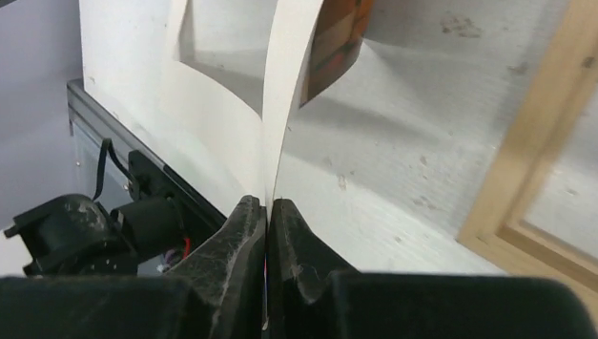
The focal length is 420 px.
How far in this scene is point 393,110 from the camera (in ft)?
0.804

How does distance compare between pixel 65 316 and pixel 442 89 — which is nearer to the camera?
pixel 65 316

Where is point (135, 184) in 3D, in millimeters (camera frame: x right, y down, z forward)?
(-201, 19, 500)

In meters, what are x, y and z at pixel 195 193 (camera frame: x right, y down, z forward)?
(-0.108, 0.024, 0.424)

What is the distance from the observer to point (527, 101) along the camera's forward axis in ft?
0.610

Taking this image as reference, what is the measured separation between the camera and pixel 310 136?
0.295 meters

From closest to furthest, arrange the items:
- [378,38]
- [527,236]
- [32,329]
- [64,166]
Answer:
[32,329]
[527,236]
[378,38]
[64,166]

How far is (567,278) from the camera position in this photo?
0.656 feet

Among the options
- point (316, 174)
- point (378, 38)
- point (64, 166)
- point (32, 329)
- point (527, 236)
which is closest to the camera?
point (32, 329)

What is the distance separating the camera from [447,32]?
211mm

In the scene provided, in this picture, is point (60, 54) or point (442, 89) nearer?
point (442, 89)

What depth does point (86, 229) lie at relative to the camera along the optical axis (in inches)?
13.78

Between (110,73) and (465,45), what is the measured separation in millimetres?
422

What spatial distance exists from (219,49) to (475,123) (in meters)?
0.211

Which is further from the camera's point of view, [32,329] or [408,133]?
[408,133]

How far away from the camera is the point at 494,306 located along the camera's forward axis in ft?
0.110

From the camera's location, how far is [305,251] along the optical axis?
0.092m

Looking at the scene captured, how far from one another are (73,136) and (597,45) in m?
0.645

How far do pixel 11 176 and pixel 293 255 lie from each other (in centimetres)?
64.7

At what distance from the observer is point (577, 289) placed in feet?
0.650

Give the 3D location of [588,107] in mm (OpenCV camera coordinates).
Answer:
(123, -27, 181)

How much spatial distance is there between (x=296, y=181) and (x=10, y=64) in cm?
44.0

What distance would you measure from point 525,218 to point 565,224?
0.016 m
